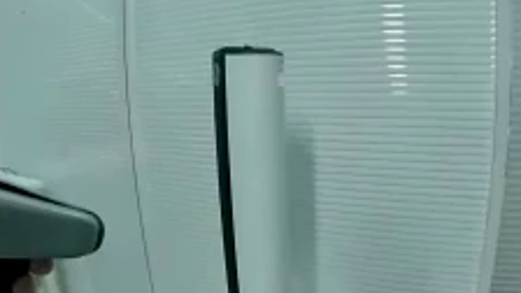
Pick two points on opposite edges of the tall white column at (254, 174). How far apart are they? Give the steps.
True span ~ 14.3 cm
Edges: (220, 177), (287, 173)
Apparent span = sqrt((287 - 220)**2 + (177 - 173)**2) = 67 px
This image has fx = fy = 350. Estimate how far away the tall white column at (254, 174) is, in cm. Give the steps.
Distance = focal length * true span / apparent span = 350 * 14.3 / 67 = 74.7 cm
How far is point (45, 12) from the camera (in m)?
1.279
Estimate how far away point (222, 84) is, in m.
0.700
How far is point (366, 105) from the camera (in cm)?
92.0
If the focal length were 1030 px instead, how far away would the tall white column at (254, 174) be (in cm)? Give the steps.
Distance = focal length * true span / apparent span = 1030 * 14.3 / 67 = 219.8 cm
